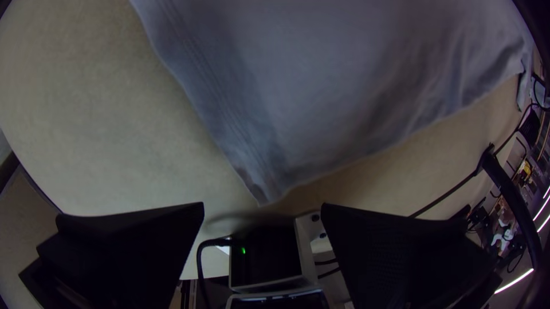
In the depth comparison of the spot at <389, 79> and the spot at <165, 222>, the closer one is the spot at <165, 222>.
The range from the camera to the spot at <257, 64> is 9.3 centimeters.
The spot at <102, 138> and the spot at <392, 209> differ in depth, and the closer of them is the spot at <102, 138>.
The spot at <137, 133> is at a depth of 11.0 centimeters.
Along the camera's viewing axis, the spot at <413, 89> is 9.9 centimeters out.
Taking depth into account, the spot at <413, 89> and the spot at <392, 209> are 13.6 centimeters apart.
